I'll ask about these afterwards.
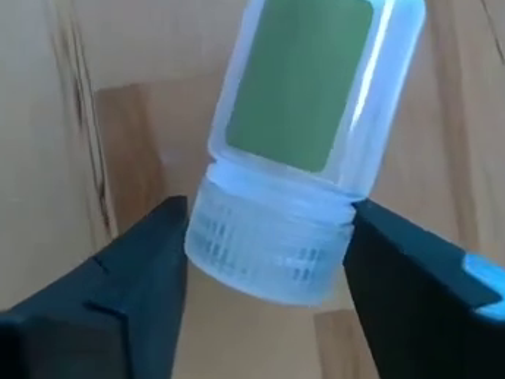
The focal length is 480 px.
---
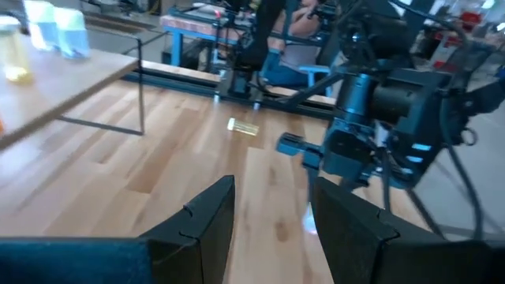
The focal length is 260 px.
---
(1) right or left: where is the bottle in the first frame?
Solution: right
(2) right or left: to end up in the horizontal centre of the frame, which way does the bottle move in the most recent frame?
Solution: right
